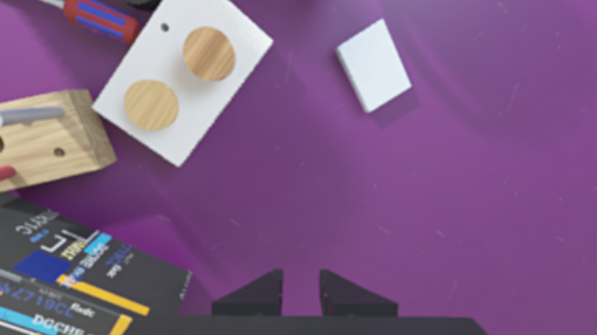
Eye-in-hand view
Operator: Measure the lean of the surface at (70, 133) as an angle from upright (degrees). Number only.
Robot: 90
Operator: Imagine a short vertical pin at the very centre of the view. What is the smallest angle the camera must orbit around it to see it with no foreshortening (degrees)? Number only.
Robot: 74
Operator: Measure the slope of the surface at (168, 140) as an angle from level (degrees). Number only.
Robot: 0
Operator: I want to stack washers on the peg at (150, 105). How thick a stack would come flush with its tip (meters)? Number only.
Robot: 0.006
